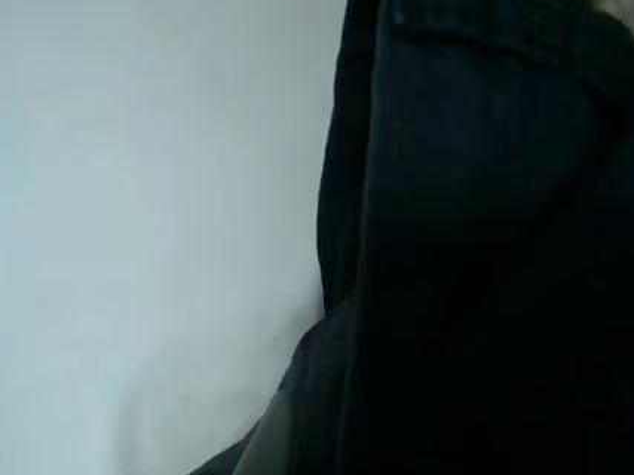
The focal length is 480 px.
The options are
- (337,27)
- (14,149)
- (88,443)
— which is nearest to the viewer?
(14,149)

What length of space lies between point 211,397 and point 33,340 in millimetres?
86

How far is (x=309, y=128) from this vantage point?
0.20m

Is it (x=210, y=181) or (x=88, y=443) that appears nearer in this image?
(x=210, y=181)

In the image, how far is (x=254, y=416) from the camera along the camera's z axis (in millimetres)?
255

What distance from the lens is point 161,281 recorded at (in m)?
0.20

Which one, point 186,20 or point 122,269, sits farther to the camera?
point 122,269

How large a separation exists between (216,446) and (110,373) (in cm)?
7.5

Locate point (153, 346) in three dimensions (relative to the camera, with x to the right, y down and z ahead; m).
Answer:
(-0.073, 0.049, 0.215)

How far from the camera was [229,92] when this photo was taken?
18.3 cm

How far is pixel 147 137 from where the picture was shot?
178 mm

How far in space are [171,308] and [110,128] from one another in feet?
0.26

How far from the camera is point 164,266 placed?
202 mm

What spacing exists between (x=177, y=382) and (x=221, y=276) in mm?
58

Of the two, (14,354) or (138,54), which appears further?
(14,354)

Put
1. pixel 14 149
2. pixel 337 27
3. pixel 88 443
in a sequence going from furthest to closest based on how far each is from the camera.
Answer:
pixel 88 443 > pixel 337 27 > pixel 14 149

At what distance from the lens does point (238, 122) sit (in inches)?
7.42

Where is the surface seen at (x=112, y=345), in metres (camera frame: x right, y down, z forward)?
(-0.089, 0.047, 0.208)

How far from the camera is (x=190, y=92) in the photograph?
0.582 feet

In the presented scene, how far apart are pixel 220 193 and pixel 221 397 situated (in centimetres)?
10.8

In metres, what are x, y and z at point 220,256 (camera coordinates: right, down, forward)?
(-0.042, 0.008, 0.209)

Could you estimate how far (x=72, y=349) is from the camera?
0.660ft

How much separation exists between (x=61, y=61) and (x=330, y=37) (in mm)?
96
